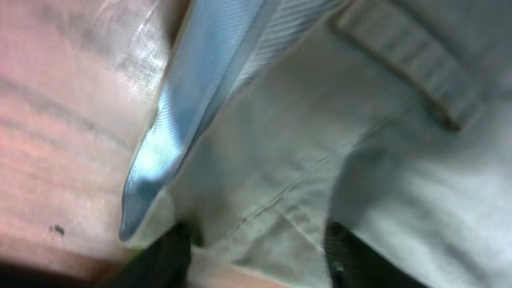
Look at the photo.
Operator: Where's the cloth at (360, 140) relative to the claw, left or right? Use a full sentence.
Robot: To grasp the cloth at (360, 140), the jaws have to slide right.
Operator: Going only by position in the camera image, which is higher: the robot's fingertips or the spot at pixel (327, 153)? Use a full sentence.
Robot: In the camera image, the spot at pixel (327, 153) appears higher than the robot's fingertips.
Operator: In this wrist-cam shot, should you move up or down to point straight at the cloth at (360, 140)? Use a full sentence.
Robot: To point right at the cloth at (360, 140), the image-frame shift for the gripper is up.
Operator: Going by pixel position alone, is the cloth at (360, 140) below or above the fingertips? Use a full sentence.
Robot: The cloth at (360, 140) appears above the fingertips in the picture.
